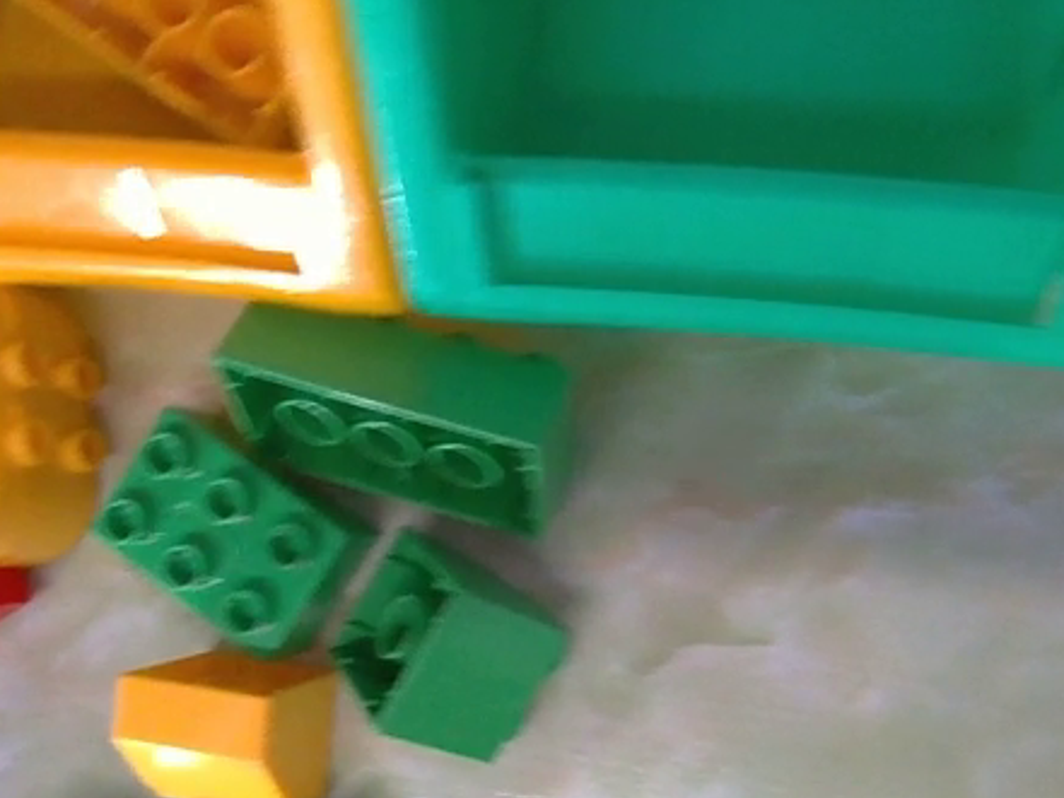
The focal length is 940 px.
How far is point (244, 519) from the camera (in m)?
0.185
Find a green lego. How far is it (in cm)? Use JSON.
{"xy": [389, 408], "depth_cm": 16.7}
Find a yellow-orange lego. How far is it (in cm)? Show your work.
Position in the image: (223, 729)
Edge pixels: (113, 729), (329, 748)
Size in the image = sqrt((329 - 113)^2 + (748 - 729)^2) = 217 px
Actual size: about 4.2 cm
Distance = focal length * actual size / size in the image = 940 * 4.2 / 217 = 18.2 cm
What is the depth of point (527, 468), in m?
0.172
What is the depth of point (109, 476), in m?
0.213
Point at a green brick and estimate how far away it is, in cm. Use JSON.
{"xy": [447, 654], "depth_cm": 17.3}
